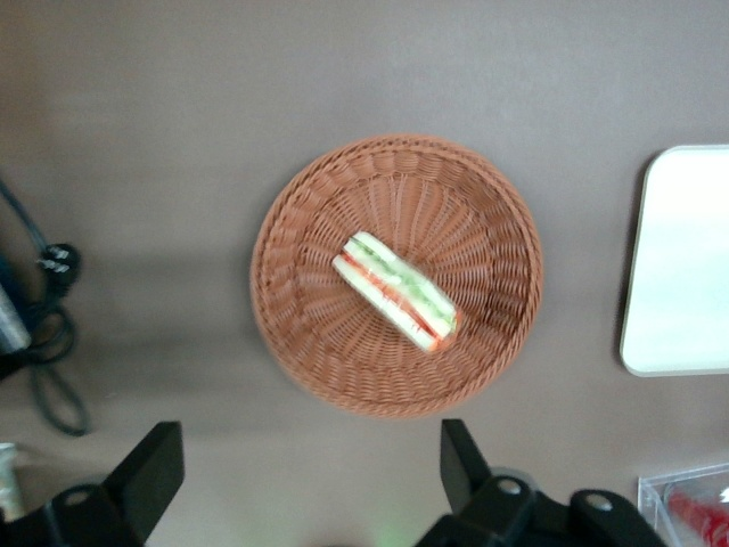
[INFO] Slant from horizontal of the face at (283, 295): 60 deg
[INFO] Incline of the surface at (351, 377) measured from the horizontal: 63 deg
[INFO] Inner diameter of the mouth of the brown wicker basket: 27 centimetres
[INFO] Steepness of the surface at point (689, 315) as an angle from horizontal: 1 deg
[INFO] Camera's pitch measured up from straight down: 15 deg
